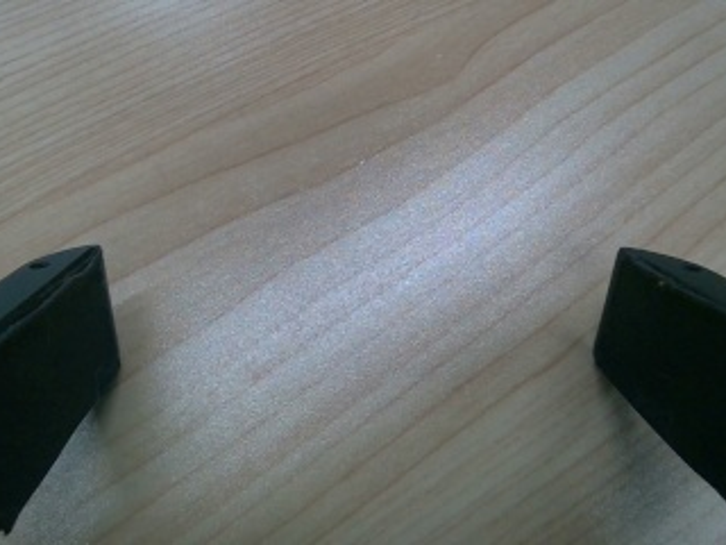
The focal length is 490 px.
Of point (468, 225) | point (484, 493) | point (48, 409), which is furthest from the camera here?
point (468, 225)

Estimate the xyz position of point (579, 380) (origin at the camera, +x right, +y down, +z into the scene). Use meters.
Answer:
(0.042, 0.021, 0.100)

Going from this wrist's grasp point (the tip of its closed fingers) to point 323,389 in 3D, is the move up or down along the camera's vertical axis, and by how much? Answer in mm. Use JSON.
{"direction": "down", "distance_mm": 21}

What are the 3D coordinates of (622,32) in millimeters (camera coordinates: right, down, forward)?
(70, -65, 138)

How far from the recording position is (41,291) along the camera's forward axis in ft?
0.21

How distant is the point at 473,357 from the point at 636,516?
0.04 meters

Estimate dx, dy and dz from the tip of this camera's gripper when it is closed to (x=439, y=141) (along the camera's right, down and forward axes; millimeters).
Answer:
(17, -33, 7)

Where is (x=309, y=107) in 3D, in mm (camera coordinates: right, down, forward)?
(-13, -41, 120)

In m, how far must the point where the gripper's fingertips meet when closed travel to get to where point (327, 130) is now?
0.04

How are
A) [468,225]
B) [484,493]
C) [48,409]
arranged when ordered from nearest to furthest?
[48,409]
[484,493]
[468,225]

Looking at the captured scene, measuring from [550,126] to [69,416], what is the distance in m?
0.12

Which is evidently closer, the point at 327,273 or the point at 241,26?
the point at 327,273

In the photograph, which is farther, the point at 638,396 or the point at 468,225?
the point at 468,225

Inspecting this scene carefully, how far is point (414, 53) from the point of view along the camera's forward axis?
0.13m

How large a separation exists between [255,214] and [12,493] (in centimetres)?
6.8

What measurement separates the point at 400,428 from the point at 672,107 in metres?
0.10

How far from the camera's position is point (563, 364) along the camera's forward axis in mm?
101

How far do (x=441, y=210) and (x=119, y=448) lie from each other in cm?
8.2

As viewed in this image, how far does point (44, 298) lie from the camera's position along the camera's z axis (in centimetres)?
6.5

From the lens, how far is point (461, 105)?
0.12 m

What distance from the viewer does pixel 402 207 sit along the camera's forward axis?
112 mm

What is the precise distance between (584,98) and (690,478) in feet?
0.29

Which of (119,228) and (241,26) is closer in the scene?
(119,228)

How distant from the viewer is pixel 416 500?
0.09 meters

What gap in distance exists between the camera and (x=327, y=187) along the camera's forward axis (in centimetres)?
11.3

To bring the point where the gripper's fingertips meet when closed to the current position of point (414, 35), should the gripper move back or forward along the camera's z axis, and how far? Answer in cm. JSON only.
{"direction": "forward", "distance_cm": 2.0}

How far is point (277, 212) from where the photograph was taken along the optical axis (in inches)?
4.30
